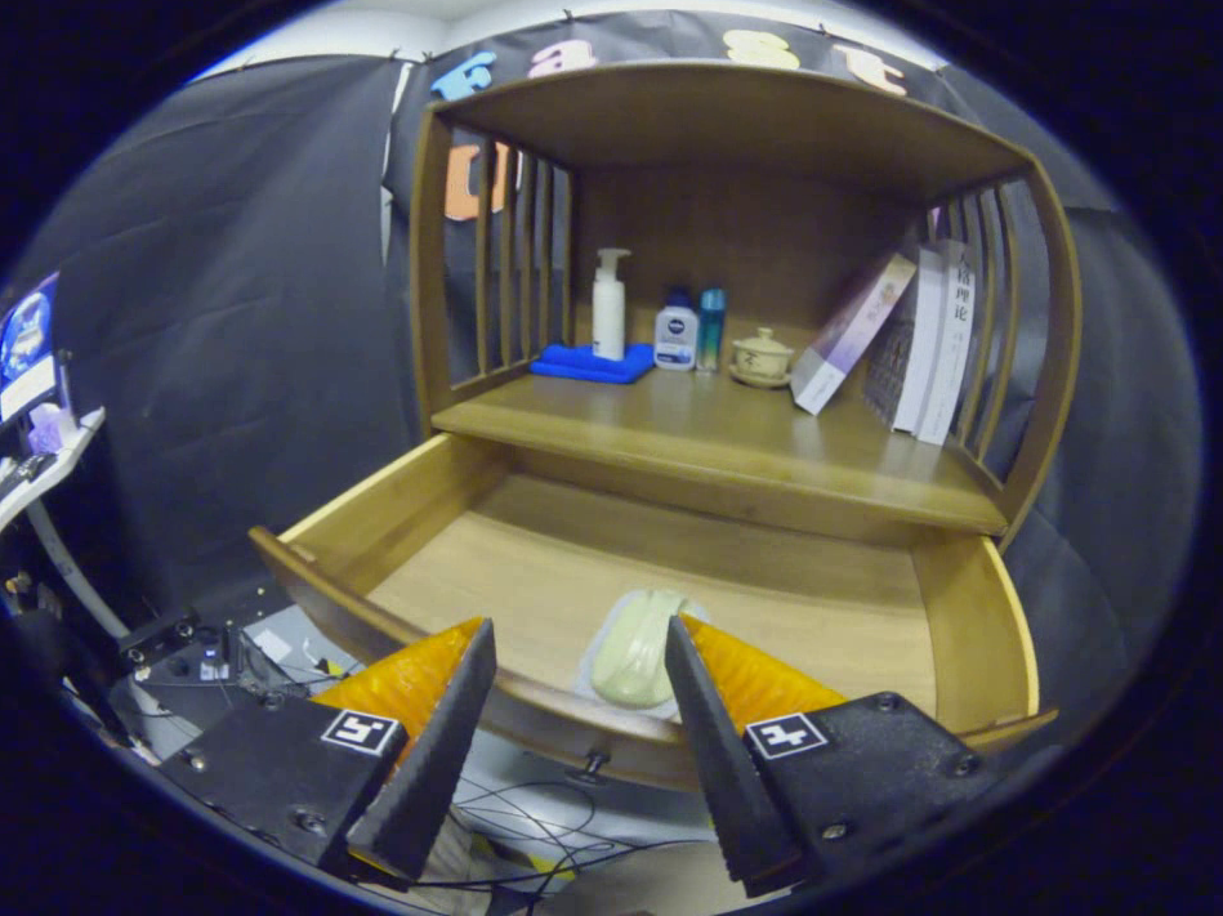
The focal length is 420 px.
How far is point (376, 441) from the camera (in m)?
1.120
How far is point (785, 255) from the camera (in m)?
0.460
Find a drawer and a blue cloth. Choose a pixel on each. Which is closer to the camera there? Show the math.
Drawer: at (498, 534), depth ≈ 38.9 cm
Blue cloth: at (566, 363), depth ≈ 51.9 cm
Comparison: 38.9 < 51.9
Closer: drawer
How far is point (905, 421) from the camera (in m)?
0.358
